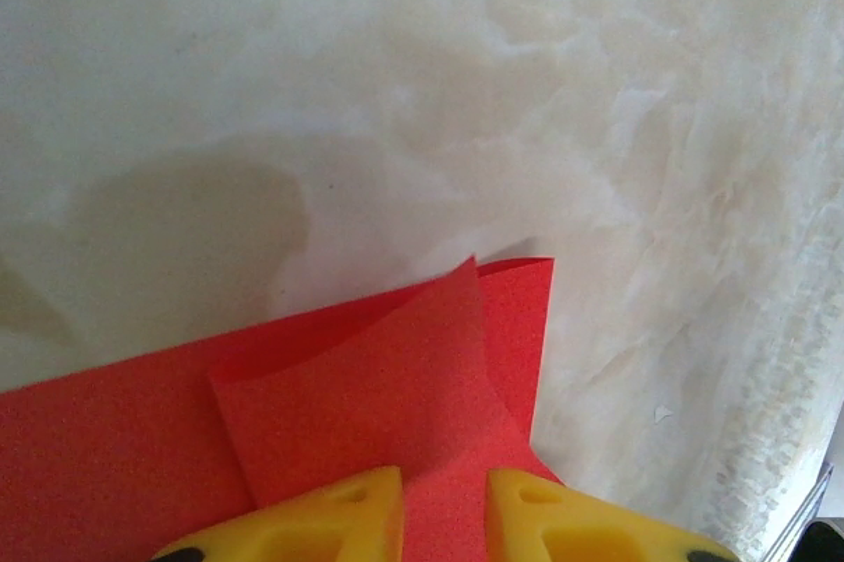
left or right of the jaws: the red paper at (364, 401) Answer: left
For the gripper to line up with the red paper at (364, 401), what vertical move in the gripper's frame is needed, in cm? Number only. Count up as positive. Answer: 2
